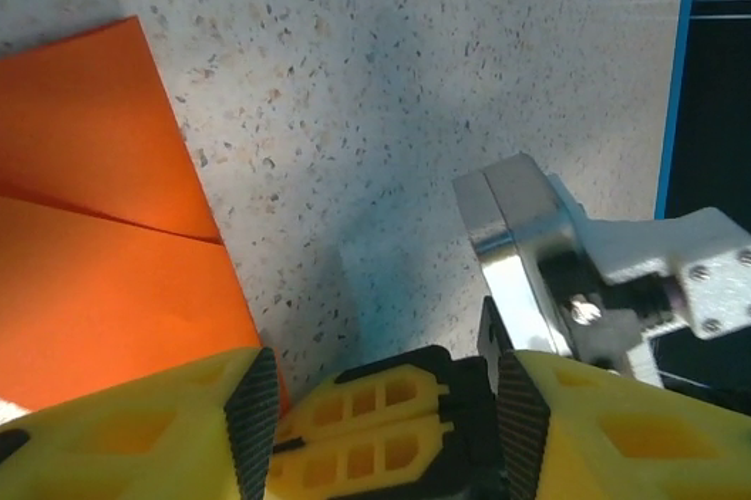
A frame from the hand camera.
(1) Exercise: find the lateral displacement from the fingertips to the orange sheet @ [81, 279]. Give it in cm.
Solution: Left: 6.5 centimetres
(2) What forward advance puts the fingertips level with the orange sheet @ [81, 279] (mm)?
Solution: 25 millimetres
